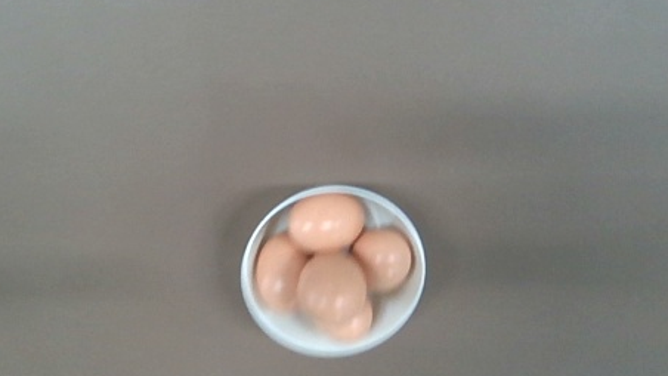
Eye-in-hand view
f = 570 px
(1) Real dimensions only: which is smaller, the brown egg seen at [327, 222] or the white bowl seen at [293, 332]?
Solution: The brown egg.
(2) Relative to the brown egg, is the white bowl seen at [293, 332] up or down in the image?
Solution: Down.
